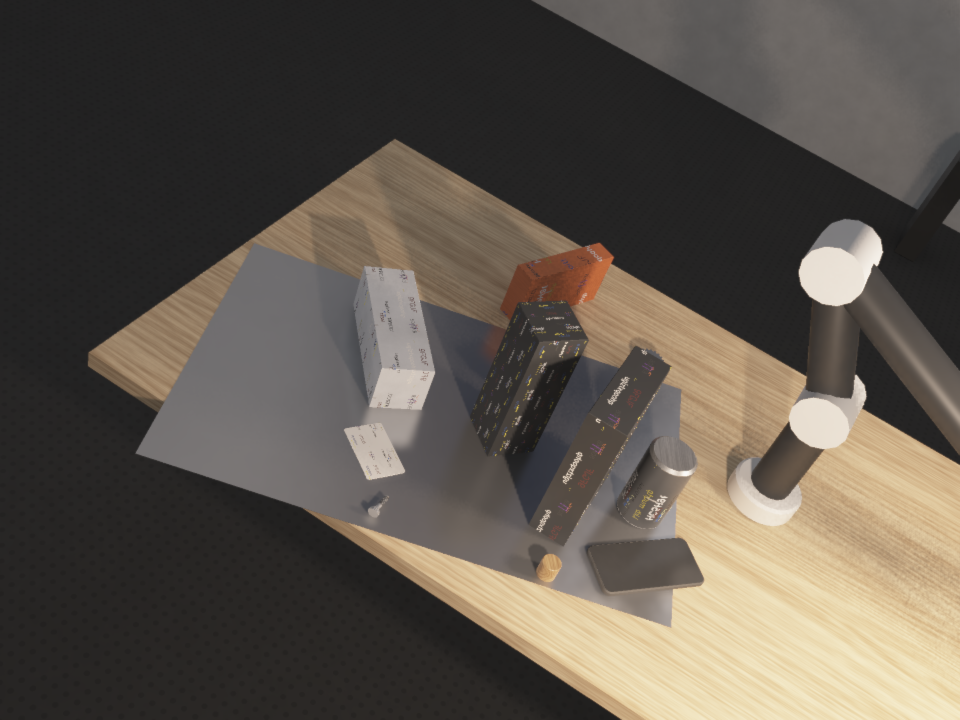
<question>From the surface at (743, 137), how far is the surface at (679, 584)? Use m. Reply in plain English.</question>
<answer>About 2.73 m, straight-line.</answer>
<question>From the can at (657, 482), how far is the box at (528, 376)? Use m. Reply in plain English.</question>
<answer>About 0.22 m, straight-line.</answer>
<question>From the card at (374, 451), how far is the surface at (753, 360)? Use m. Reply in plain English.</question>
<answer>About 0.70 m, straight-line.</answer>
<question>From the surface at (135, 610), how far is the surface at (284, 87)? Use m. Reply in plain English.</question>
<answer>About 1.80 m, straight-line.</answer>
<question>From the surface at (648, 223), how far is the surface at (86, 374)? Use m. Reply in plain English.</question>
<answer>About 1.72 m, straight-line.</answer>
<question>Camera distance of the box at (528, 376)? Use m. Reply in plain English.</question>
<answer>1.34 m.</answer>
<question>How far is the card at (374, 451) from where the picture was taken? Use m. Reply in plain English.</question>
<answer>Roughly 1.40 m from the viewpoint.</answer>
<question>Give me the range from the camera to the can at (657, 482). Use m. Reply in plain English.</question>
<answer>1.37 m, roughly.</answer>
